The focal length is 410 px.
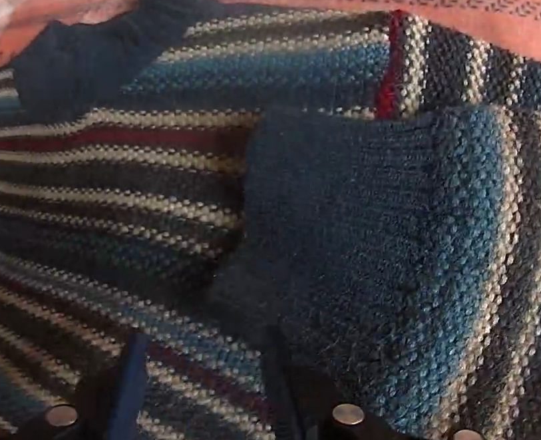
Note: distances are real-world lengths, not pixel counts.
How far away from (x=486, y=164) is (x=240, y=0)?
0.555ft

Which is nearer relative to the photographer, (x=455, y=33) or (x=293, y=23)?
(x=455, y=33)

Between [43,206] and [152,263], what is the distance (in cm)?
9.9

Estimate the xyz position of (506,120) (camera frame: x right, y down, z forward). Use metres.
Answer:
(0.087, -0.036, 0.128)

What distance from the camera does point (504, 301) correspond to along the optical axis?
0.12 m

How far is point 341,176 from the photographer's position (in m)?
0.14

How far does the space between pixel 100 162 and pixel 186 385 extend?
0.13 metres

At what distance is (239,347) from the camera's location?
0.15m

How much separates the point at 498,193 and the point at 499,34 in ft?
0.31

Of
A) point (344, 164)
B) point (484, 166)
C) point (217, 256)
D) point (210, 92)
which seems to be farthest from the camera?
point (210, 92)

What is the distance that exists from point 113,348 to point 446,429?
14.6cm

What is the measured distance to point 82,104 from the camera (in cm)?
22.5

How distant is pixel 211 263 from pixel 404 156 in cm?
8.8

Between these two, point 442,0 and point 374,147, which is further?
point 442,0

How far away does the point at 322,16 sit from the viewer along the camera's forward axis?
0.18 m

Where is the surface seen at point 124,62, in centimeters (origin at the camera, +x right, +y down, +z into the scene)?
(-8.4, -9.5, 21.8)

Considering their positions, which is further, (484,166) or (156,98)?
(156,98)

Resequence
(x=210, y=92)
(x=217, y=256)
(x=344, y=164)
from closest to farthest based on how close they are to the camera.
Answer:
(x=344, y=164) → (x=217, y=256) → (x=210, y=92)

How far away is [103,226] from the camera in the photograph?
196 millimetres

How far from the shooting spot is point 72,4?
11.48 inches

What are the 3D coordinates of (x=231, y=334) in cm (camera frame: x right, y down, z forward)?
(-1.5, 4.5, 15.7)

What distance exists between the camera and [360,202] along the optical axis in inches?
5.44

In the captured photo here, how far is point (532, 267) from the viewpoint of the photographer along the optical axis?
114 mm
